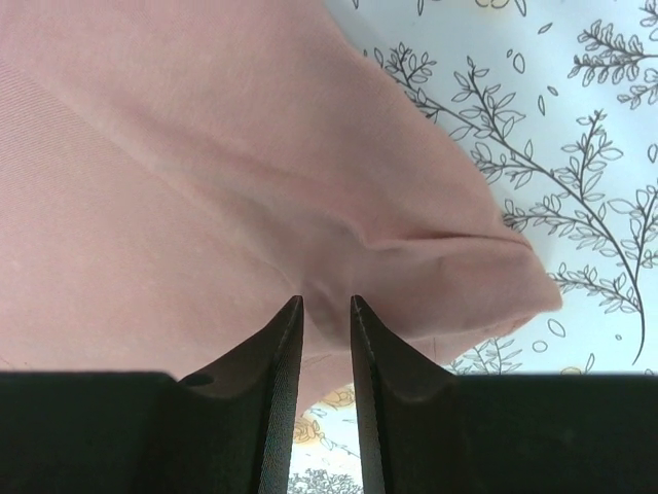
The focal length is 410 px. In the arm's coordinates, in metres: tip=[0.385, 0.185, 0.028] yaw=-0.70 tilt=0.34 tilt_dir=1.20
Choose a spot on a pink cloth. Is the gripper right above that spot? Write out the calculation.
Pink cloth: pixel (211, 162)
Spot straight below the gripper: (328, 288)
Offset right in the image ≈ -0.038 m
Offset up in the image ≈ 0.050 m
Image right, in the arm's axes = (cos(yaw), sin(yaw)) = (cos(-0.70), sin(-0.70)) = (0.765, -0.644)
Image up, in the arm's axes = (-sin(yaw), cos(yaw)) = (0.644, 0.765)
Move = offset right × image right + offset up × image up = -0.038 × (0.765, -0.644) + 0.050 × (0.644, 0.765) = (0.003, 0.063) m
Goal = tip + move = (0.385, 0.185) + (0.003, 0.063) = (0.388, 0.248) m
Distance to move = √(0.003² + 0.063²) = 0.063 m
Lined up (within 0.02 m)? 0.063 ≥ 0.02, so no
